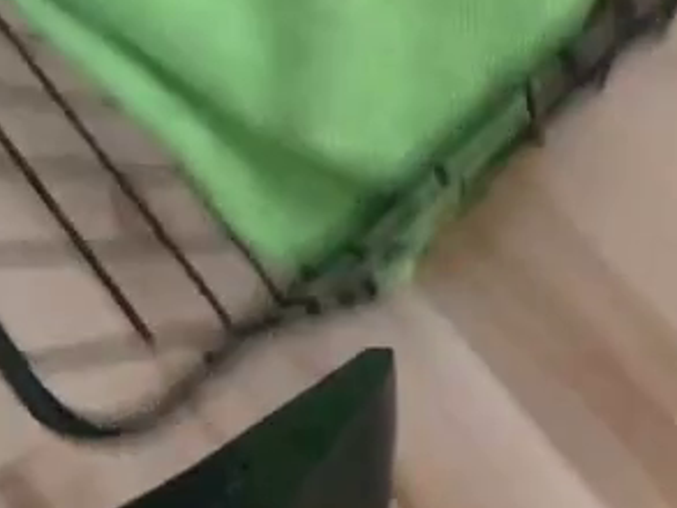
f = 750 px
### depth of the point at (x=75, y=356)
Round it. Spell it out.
thirty-one centimetres

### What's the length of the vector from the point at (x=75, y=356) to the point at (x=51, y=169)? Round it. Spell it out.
seven centimetres

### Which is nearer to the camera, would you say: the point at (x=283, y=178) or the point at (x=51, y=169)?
the point at (x=283, y=178)

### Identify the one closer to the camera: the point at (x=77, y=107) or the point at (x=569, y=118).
the point at (x=569, y=118)

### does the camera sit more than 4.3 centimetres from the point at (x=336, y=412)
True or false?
true

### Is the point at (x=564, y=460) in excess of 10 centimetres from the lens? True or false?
true

